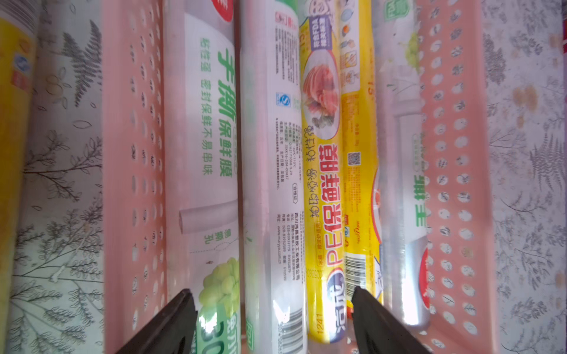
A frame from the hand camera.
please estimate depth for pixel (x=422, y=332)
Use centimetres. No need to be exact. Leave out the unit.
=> 18
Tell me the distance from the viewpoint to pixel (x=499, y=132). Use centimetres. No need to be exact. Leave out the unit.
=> 29
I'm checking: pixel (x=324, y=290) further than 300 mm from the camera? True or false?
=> false
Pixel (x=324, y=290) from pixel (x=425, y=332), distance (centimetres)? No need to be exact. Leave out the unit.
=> 11
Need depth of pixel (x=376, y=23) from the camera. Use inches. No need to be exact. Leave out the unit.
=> 7
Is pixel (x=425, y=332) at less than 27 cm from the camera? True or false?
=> true
